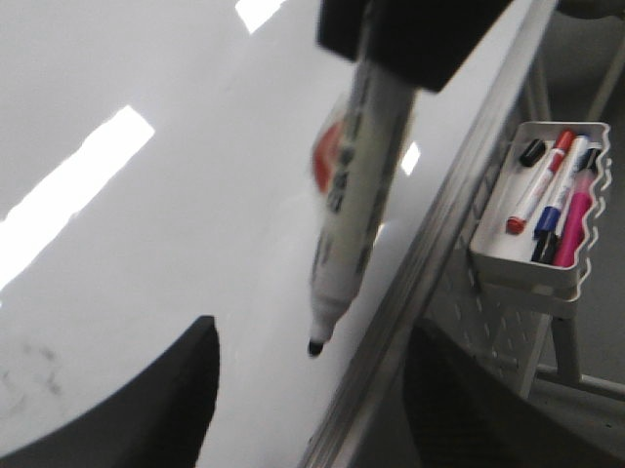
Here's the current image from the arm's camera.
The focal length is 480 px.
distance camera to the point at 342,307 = 14.7 cm
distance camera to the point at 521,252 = 43.9 cm
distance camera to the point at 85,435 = 6.7 cm
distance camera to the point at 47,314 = 18.9 cm
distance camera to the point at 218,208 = 23.1 cm
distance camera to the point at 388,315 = 22.9 cm
